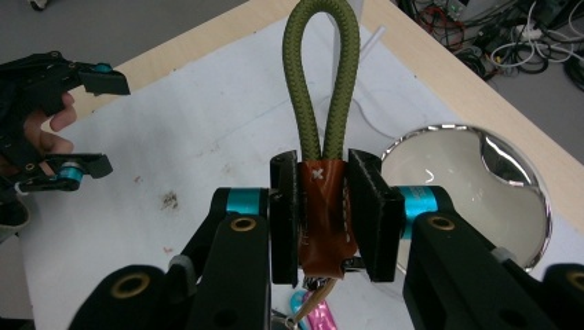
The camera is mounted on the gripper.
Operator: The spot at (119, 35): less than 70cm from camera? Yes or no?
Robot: no
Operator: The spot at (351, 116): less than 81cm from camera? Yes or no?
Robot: yes
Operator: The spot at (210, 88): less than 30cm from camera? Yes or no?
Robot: no
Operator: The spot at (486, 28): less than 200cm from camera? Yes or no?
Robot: yes
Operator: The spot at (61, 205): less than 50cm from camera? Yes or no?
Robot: yes
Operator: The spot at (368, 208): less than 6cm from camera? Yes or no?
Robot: no
